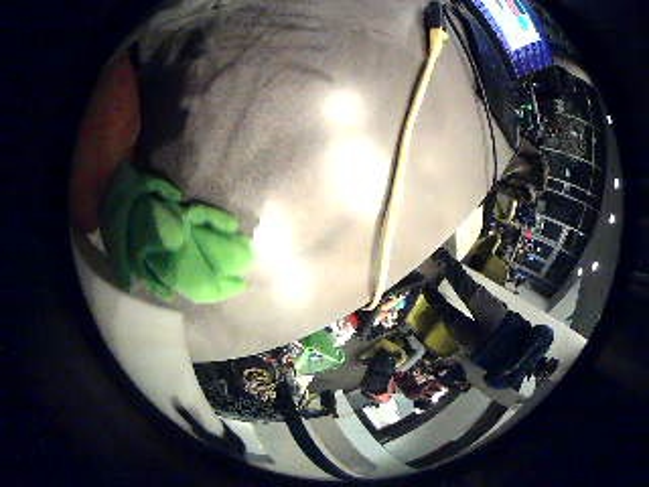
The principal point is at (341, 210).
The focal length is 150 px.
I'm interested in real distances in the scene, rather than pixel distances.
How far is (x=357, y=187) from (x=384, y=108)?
5.3 centimetres

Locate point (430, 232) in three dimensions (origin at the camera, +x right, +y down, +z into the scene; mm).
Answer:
(87, 30, 138)

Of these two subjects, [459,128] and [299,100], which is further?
[459,128]

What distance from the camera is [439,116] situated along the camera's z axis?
10.6 cm

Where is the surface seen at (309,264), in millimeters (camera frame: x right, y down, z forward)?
(-22, 40, 90)

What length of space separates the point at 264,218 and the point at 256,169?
25 millimetres

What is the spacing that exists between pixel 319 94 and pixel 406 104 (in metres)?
0.06

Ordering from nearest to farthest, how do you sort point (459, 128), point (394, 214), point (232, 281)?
point (232, 281), point (394, 214), point (459, 128)

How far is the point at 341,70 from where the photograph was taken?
0.07 metres

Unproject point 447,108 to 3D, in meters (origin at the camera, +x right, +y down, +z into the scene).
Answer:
(0.095, -0.086, 0.109)

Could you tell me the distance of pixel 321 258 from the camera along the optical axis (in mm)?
93

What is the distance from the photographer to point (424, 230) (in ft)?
0.43

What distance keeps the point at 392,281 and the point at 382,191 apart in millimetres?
94

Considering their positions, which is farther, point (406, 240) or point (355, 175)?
point (406, 240)

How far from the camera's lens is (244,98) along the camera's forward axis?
0.176 feet

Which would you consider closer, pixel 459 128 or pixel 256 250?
pixel 256 250

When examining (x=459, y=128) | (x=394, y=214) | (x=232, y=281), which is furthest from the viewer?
(x=459, y=128)

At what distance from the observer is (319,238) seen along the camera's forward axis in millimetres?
88

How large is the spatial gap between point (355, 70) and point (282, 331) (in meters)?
0.20

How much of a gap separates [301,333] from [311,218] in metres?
0.11

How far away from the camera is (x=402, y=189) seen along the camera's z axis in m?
0.11

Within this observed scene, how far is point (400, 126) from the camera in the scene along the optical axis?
9.2cm

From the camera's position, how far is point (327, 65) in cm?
6.4
